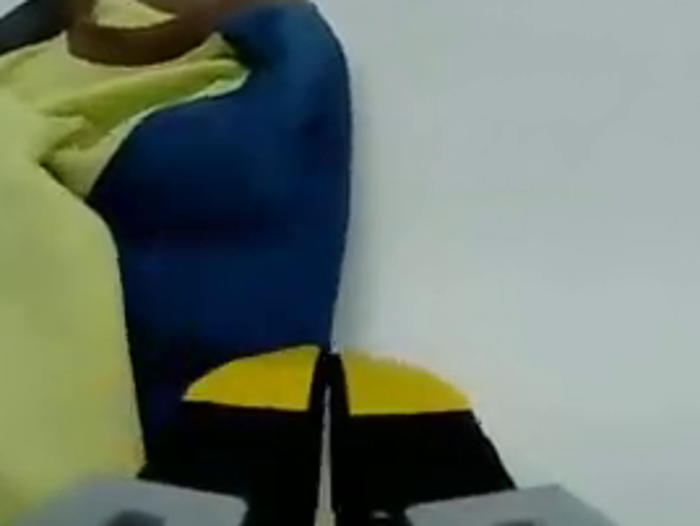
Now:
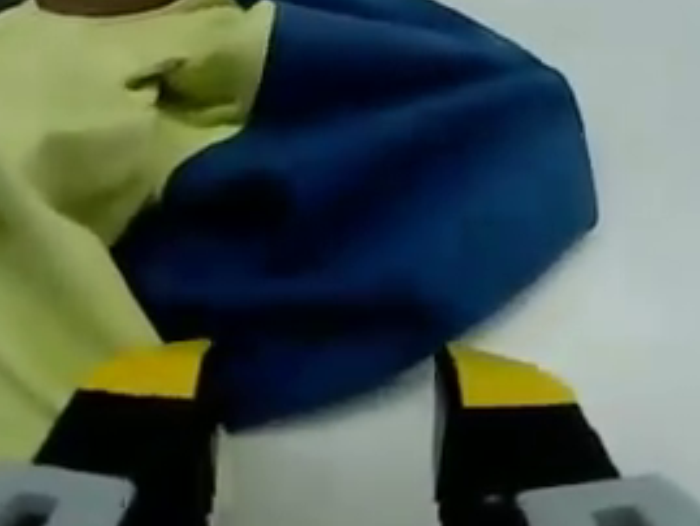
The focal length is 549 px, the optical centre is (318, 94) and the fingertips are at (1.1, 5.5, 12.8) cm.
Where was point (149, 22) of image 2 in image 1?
[154, 74]
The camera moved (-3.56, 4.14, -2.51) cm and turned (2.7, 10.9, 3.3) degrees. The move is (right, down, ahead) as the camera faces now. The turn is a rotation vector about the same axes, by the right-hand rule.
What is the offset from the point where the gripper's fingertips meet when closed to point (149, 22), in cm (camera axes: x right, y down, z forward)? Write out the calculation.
Match in image 1: (154, 74)
Lens distortion: small
Corrected for the turn = (154, 74) rotated by (-2.7, -10.9, -3.3) degrees = (32, 113)
Shift in x = 32 - 149 = -117 px
Pixels from centre = 32 - 318 = -286 px
Depth = (focal length * move right - pixels from centre * move ahead) / shift = (549 * (-3.56) - (-286) * (-2.51)) / (-117) = (-1954.44 - 717.86) / (-117) = -2672.3 / (-117) = 22.8 cm
Right of the camera: about -7.3 cm
Down from the camera: about -3.1 cm
From the fingertips = (right, down, depth) - fingertips = (-7.3, -3.1, 22.8) - (1.1, 5.5, 12.8) = (-8.4, -8.6, 10.0) cm
Between the fingers? no
